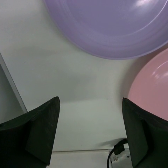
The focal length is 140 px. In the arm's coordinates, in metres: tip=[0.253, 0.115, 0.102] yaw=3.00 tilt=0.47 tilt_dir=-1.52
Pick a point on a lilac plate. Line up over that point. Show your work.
Lilac plate: at (124, 25)
Spot straight below the gripper: (99, 72)
Offset right in the picture ≈ 0.039 m
Offset up in the picture ≈ 0.076 m
Picture right, in the arm's axes = (cos(yaw), sin(yaw)) = (cos(3.00), sin(3.00)) = (-0.990, 0.141)
Picture up, in the arm's axes = (-sin(yaw), cos(yaw)) = (-0.141, -0.990)
Move = offset right × picture right + offset up × picture up = 0.039 × (-0.990, 0.141) + 0.076 × (-0.141, -0.990) = (-0.049, -0.070) m
New position = tip + move = (0.253, 0.115) + (-0.049, -0.070) = (0.204, 0.045) m
Distance to move = √((-0.049)² + (-0.070)²) = 0.085 m
Lined up before the move (within 0.02 m)? 0.085 ≥ 0.02, so no
